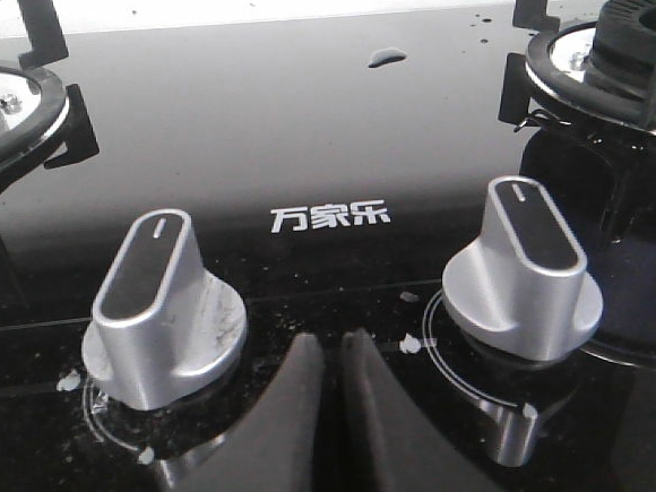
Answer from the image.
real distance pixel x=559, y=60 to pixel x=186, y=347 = 10.8 in
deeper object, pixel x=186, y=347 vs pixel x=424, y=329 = pixel x=424, y=329
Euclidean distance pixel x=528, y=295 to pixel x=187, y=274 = 3.4 in
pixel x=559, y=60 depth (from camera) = 12.4 in
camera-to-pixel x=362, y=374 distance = 3.7 in
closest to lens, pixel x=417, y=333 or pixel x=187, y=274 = pixel x=187, y=274
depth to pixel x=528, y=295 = 5.3 in
